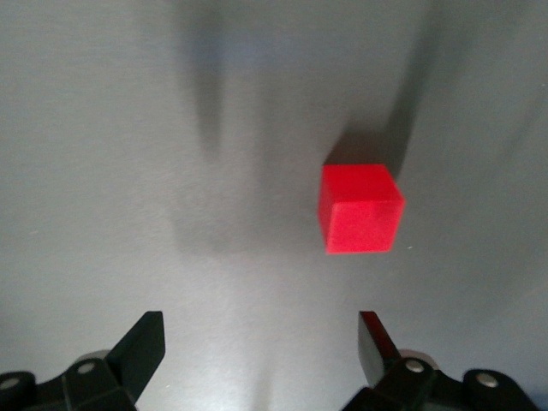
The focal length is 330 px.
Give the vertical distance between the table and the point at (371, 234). Approximately 35mm.
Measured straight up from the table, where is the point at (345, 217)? Approximately 34mm.
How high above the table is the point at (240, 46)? Approximately 0mm.
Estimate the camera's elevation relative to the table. Approximately 155mm.
